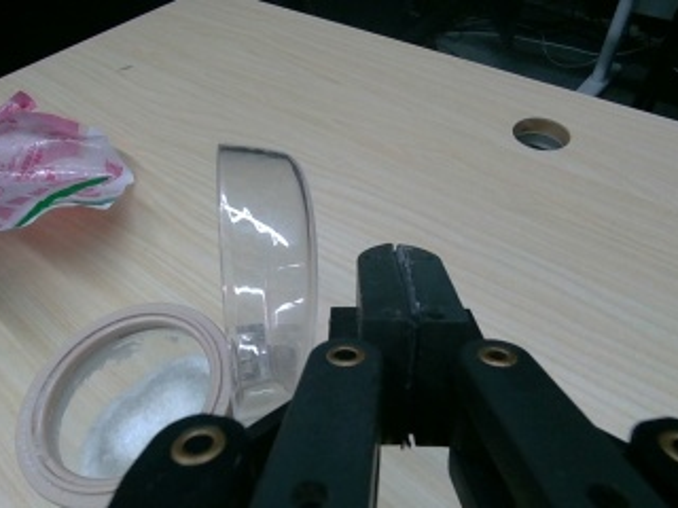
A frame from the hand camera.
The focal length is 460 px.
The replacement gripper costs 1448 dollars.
Q: What distance is the surface at (32, 189) from the camera at in mm? Answer in JSON.
A: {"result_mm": 329}
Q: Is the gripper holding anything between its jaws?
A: No, the jaws are closed with nothing visible between them.
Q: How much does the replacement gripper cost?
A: 1448 dollars
Q: is the packet at (15, 174) further away than 200 millimeters from cam
Answer in JSON.
A: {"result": true}
Q: Between the surface at (547, 307) and the surface at (151, 428), which is nearer the lens? Answer in JSON.
A: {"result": "surface at (151, 428)"}
Q: depth of the surface at (498, 324)
(in mm) Answer in JSON.
A: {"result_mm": 282}
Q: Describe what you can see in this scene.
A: A black gripper with closed jaws reaches over a light wood-grain table. To its left are a round container with a pale rim and a clear plastic piece standing upright beside it, with a crumpled pink and white wrapper further back. The table has a round hole in it, and the background beyond it is dark.
